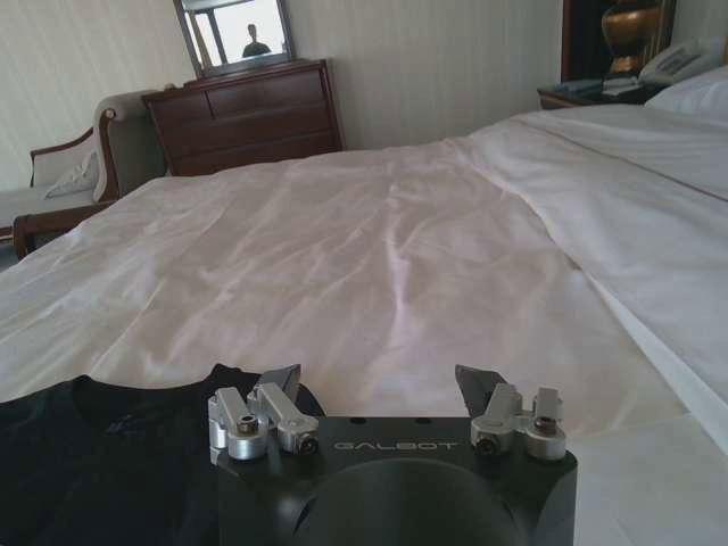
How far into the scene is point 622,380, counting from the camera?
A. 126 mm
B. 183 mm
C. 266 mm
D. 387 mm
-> D
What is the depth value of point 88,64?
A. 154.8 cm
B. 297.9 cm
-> B
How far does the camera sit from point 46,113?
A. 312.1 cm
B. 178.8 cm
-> A
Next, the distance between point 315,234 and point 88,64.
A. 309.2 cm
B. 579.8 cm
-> A
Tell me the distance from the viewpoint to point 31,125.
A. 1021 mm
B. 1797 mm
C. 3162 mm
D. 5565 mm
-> C
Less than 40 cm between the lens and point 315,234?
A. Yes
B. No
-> B
